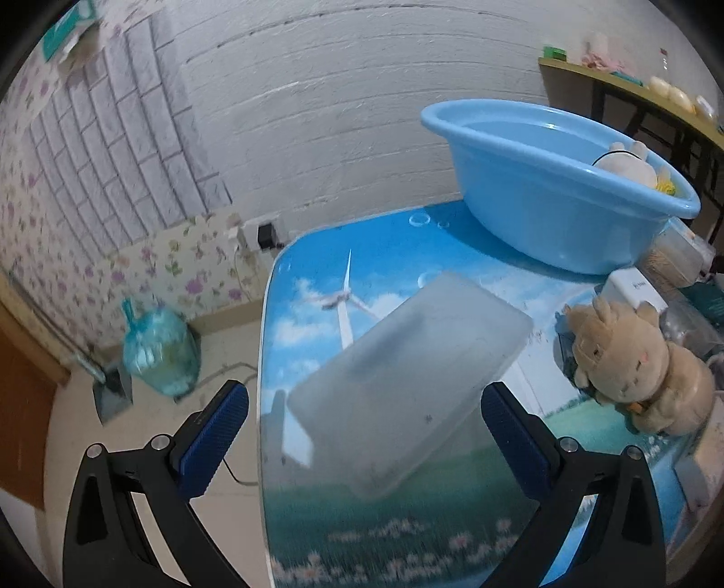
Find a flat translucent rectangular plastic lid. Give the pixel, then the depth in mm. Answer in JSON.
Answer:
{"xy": [407, 380], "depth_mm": 143}

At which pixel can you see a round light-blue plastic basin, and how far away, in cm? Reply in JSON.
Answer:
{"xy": [552, 190], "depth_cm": 11.7}

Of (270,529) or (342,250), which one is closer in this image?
(270,529)

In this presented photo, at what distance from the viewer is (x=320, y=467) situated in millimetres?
118

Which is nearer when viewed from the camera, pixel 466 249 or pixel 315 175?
pixel 466 249

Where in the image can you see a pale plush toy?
(627, 163)

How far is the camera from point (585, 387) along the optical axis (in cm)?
10.8

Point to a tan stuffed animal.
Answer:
[634, 362]

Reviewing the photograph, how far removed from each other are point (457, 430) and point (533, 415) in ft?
0.170

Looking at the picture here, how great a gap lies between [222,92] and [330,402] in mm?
649

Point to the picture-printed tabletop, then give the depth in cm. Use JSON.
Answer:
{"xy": [317, 317], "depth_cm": 18.5}

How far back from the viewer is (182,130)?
44.8cm

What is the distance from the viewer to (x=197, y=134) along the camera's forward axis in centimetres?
46.9

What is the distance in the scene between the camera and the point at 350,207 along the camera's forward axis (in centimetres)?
71.3

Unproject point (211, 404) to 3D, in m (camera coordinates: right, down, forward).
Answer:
(-0.055, 0.036, 0.084)

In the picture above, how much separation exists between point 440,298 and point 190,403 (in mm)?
911

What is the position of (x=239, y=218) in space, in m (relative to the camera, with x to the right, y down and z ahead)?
(-0.333, -0.224, 0.663)

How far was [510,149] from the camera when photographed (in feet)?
0.353

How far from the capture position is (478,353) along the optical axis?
0.146 m

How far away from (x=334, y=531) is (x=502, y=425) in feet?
0.289

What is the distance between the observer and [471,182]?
0.180 metres
